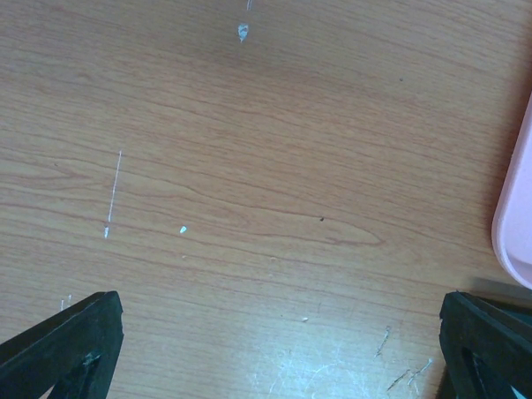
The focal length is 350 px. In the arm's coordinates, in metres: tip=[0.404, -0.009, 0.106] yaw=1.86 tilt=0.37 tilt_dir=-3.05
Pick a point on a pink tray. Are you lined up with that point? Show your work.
Pink tray: pixel (528, 227)
Going straight down, the gripper lands at: (269, 240)
Offset right in the image ~ 0.146 m
Offset up in the image ~ 0.006 m
Image right, in the arm's axes = (cos(yaw), sin(yaw)) = (cos(1.86), sin(1.86)) = (-0.285, 0.958)
Image up, in the arm's axes = (-sin(yaw), cos(yaw)) = (-0.958, -0.285)
Move = offset right * image right + offset up * image up = 0.146 * (-0.285, 0.958) + 0.006 * (-0.958, -0.285) = (-0.047, 0.138) m
Goal = tip + move = (0.404, -0.009) + (-0.047, 0.138) = (0.357, 0.129) m
Length of the move = sqrt((-0.047)**2 + 0.138**2) = 0.146 m
Lined up (within 0.02 m)? 0.146 >= 0.02, so no
